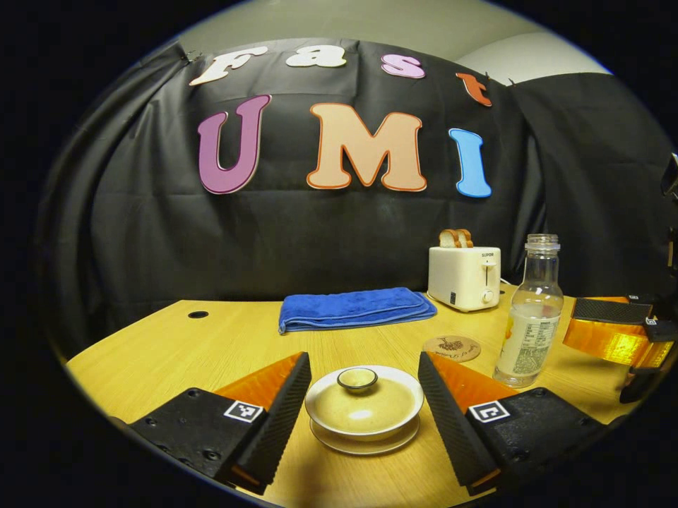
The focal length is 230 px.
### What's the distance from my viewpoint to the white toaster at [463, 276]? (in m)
0.42 metres or so.

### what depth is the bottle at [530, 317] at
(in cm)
15 centimetres or so.

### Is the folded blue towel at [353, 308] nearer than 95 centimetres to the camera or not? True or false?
true

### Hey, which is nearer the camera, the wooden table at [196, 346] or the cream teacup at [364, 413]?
The cream teacup, by the look of it.

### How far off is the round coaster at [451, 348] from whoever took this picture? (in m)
It's 0.28 metres away.

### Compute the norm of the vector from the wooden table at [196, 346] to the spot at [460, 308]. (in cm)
The distance is about 53 centimetres.

